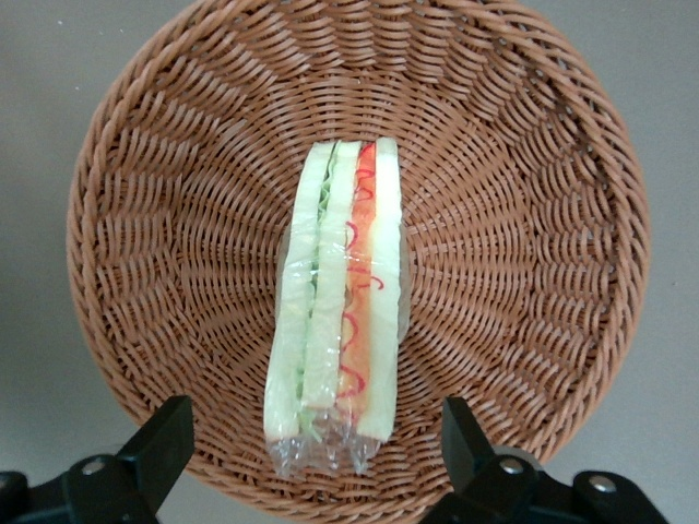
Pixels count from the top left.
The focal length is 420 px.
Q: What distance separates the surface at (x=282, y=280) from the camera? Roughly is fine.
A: 18 centimeters
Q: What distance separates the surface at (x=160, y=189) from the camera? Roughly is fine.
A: 24 centimeters
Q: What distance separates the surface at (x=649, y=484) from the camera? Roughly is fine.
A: 29 centimeters
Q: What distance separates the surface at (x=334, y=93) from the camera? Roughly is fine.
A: 24 centimeters
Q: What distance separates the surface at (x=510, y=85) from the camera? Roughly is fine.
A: 21 centimeters
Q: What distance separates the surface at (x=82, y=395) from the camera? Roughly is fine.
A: 29 centimeters
